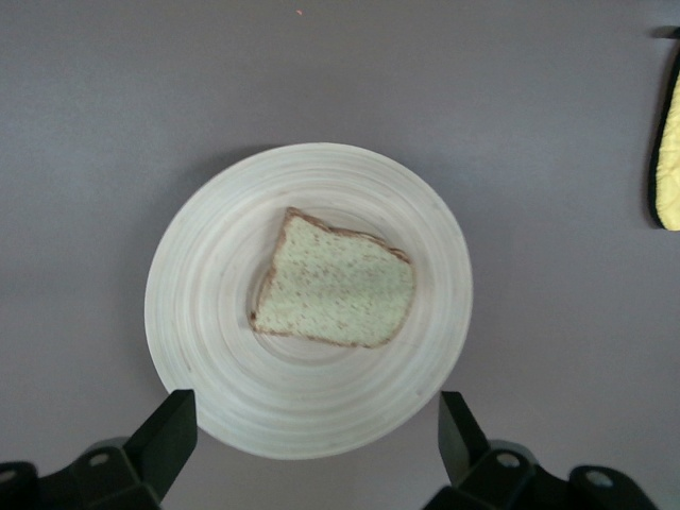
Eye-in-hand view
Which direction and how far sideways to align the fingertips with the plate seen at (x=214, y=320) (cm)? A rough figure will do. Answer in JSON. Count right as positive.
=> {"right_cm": -11}
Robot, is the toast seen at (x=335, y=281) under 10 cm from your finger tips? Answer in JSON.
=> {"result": false}
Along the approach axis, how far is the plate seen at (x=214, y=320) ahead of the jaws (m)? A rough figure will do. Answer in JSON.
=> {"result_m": 0.21}
